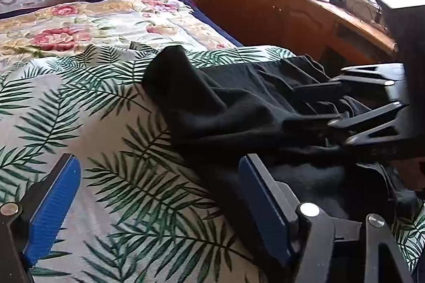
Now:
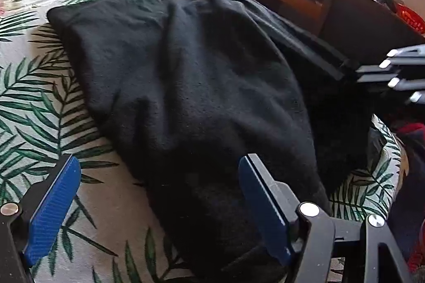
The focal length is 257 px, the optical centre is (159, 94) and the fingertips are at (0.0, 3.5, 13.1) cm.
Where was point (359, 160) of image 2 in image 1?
[405, 209]
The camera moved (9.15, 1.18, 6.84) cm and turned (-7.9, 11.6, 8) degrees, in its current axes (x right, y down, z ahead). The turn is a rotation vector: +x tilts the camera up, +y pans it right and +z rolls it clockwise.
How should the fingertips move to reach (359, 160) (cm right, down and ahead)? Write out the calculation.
In image 1: (405, 209)
Lens distortion: too large to triangulate
Depth ≈ 19.7 cm
Right of the camera ≈ 20.5 cm
Down from the camera ≈ 6.7 cm
From the fingertips = (right, down, depth) - fingertips = (20.5, 6.7, 19.7) - (0.0, 3.5, 13.1) = (20.5, 3.2, 6.6) cm
Between the fingers? no
